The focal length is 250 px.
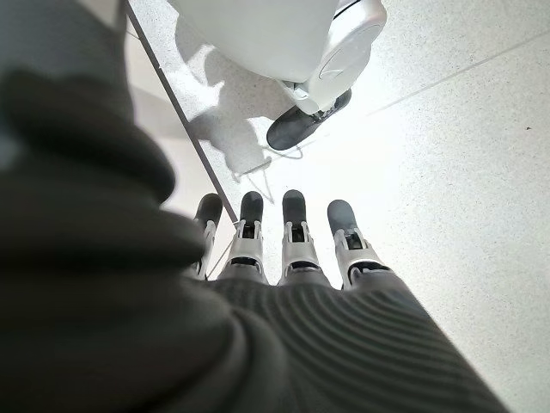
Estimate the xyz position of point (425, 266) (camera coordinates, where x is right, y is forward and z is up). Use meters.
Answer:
(0.353, 0.515, -0.118)

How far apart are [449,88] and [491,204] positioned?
0.758 ft

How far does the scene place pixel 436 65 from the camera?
1.460 feet

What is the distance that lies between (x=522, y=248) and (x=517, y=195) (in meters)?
0.105

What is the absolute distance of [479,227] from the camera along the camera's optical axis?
485mm

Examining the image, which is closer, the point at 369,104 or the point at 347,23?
the point at 347,23

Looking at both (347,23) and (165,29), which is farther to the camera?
(165,29)

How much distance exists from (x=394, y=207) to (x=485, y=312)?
0.292 metres

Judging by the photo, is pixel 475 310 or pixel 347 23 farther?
pixel 475 310

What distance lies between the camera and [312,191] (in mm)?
520

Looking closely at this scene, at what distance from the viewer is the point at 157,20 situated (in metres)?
0.487

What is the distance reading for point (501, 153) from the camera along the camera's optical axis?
0.455 meters

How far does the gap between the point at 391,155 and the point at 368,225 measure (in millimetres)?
144

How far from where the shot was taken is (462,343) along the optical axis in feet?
1.749

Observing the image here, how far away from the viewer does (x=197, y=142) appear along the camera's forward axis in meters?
0.517

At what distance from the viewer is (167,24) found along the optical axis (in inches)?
19.20

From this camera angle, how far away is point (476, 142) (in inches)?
18.04

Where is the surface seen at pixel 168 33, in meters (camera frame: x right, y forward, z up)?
(-0.162, 0.490, 0.339)

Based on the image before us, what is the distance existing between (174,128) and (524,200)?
26.07 inches

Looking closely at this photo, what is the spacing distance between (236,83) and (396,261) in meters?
0.483

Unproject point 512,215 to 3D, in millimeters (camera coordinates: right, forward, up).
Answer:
(492, 471, -14)
